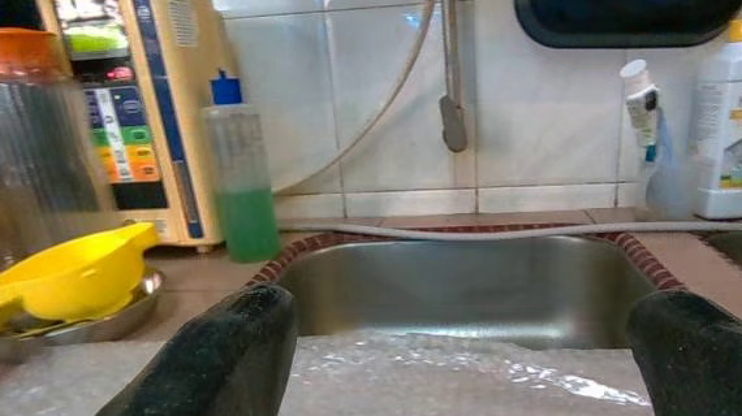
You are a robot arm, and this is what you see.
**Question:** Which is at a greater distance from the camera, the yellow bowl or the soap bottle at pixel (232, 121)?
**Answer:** the soap bottle

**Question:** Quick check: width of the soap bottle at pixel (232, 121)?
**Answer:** 5.0 cm

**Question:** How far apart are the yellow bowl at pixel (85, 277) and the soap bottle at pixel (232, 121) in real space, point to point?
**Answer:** 21.4 cm

